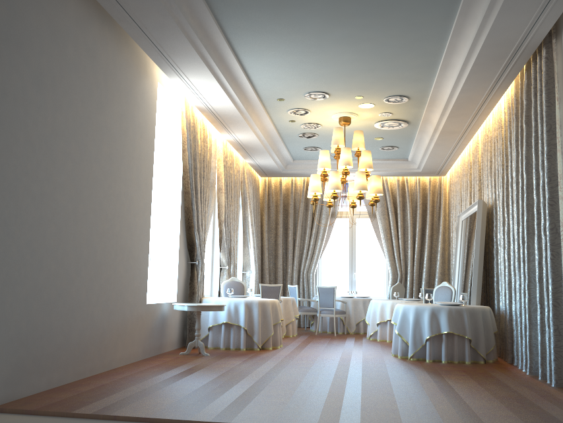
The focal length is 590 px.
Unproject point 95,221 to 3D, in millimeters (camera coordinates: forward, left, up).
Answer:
(6702, 2148, -118)

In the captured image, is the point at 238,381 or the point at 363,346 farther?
the point at 363,346

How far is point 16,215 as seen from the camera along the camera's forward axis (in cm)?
517

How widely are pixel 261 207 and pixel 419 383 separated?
32.9 ft

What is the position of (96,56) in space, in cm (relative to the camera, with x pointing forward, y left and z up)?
(670, 214, 179)

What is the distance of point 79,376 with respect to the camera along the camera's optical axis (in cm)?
634

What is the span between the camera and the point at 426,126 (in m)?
11.6

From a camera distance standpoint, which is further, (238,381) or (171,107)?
(171,107)

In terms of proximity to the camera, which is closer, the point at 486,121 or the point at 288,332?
the point at 486,121

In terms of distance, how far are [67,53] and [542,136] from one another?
5.74 metres

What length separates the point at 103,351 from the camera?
694 cm

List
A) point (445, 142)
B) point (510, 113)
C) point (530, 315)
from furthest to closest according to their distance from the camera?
point (445, 142) → point (510, 113) → point (530, 315)

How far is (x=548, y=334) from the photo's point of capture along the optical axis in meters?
7.13

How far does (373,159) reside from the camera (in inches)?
587

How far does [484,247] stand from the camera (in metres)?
10.8

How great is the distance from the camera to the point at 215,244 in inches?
496

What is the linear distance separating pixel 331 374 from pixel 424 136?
6.64 metres

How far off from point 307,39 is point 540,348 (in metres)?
4.92

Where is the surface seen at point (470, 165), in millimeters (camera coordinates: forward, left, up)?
(12423, -3970, 966)

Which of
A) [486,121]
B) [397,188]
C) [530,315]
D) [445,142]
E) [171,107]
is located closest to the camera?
[530,315]

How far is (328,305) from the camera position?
1331 centimetres

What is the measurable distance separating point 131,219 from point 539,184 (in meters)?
5.33

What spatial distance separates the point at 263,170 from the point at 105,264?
8.70 meters
